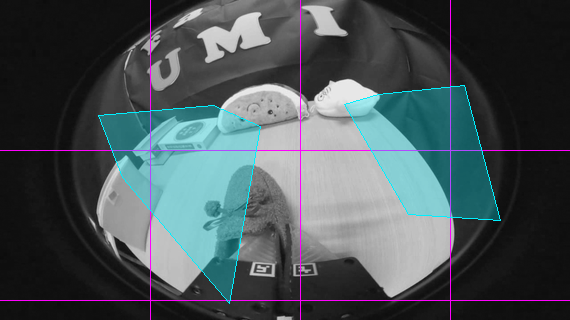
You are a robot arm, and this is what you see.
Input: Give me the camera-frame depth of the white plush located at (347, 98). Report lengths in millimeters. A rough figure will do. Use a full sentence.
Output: The image puts the white plush located at (347, 98) at a depth of 330 millimeters.
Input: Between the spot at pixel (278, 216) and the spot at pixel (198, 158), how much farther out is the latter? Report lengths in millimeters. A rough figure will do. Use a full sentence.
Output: The offset in depth of the spot at pixel (198, 158) relative to the spot at pixel (278, 216) is 279 millimeters.
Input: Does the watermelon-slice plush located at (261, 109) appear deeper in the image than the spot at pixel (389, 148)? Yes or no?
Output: yes
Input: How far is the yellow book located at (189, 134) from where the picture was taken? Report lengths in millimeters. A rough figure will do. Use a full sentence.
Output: The camera's distance to the yellow book located at (189, 134) comes out to 451 millimeters.
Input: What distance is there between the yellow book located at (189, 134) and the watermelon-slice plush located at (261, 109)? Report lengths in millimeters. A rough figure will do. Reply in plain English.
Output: Straight-line distance, the yellow book located at (189, 134) to the watermelon-slice plush located at (261, 109): 314 millimeters.
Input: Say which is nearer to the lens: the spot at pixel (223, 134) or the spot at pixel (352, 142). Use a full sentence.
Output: Of the spot at pixel (223, 134) and the spot at pixel (352, 142), the shallower in depth is the spot at pixel (352, 142).
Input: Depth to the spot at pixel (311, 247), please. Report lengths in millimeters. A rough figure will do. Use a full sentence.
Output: In camera coordinates, the spot at pixel (311, 247) has a depth of 94 millimeters.
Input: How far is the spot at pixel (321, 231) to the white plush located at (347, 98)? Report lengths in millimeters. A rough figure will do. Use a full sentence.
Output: The straight-line distance between the spot at pixel (321, 231) and the white plush located at (347, 98) is 364 millimeters.
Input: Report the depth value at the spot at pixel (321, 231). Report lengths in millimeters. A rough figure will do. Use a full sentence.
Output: The distance from the camera to the spot at pixel (321, 231) is 168 millimeters.
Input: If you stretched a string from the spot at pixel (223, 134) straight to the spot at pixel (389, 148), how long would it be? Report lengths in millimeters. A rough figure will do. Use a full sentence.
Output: Measured in 3D, the distance from the spot at pixel (223, 134) to the spot at pixel (389, 148) is 528 millimeters.
